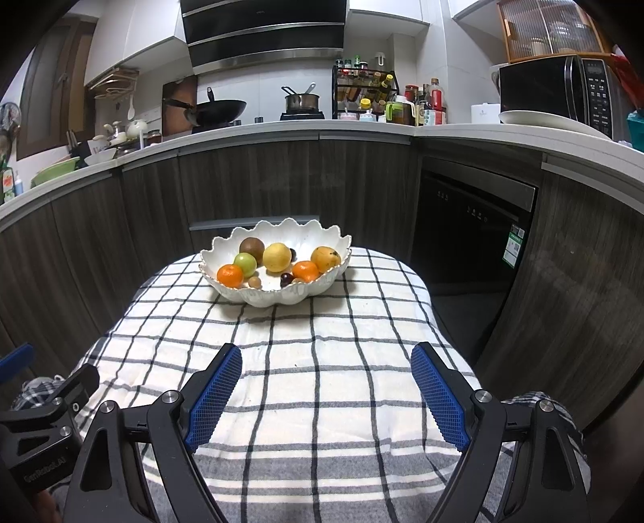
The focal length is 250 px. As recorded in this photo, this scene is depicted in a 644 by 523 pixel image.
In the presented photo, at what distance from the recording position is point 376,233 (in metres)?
1.030

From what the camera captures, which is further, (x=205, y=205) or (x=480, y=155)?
(x=205, y=205)

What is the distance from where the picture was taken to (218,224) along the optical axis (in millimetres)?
977

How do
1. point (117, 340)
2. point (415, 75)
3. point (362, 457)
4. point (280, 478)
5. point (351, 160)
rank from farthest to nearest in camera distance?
point (415, 75), point (351, 160), point (117, 340), point (362, 457), point (280, 478)

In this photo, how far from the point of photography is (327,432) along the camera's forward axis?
0.703 feet

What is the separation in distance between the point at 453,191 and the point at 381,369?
597 millimetres

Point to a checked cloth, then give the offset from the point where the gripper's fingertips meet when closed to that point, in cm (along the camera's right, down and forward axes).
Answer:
(322, 362), offset (-0.6, 7.1, 17.2)

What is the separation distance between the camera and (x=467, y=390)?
0.072m

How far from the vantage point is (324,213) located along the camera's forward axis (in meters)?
0.981

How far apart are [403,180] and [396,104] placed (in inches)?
15.66

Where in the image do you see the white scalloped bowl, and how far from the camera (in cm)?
(278, 295), 34.3 cm

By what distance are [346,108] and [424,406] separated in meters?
1.231

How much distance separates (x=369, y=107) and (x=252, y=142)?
2.046 feet

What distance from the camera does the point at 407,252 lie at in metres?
1.081

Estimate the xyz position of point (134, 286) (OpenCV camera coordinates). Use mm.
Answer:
(-996, 49, 1008)

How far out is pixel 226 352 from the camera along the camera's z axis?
0.098 meters

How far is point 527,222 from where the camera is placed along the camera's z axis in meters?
0.354

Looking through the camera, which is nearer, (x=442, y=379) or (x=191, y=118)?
(x=442, y=379)

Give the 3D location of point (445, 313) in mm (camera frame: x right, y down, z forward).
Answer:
(397, 120, 752)
